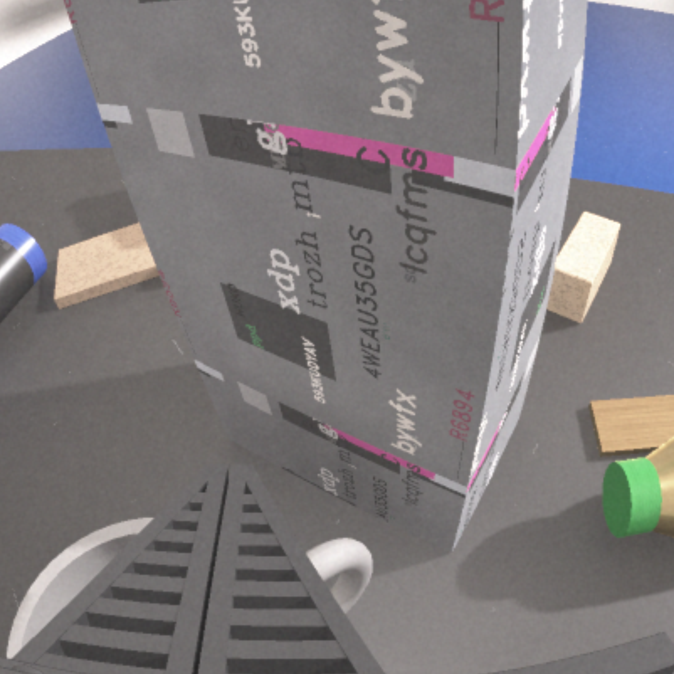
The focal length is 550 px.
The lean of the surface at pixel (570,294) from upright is 0°.
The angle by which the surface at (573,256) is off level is 0°.
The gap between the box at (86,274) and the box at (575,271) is 0.237 m.
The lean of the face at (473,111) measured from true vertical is 0°.
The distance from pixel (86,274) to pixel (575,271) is 0.303 m.
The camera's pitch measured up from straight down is 44°.
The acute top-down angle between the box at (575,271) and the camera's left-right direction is 52°.
